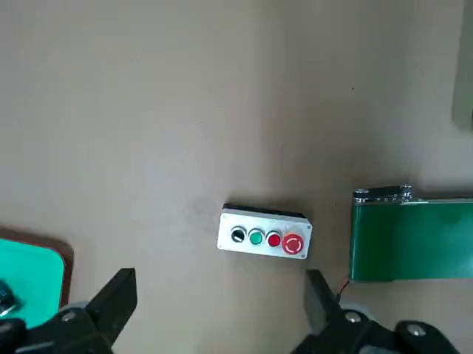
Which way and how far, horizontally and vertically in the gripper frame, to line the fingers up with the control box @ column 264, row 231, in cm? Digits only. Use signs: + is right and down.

[5.2, 9.0]

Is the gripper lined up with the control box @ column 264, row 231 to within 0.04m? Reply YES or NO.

NO

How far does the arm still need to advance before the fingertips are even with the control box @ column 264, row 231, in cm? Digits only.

36.4

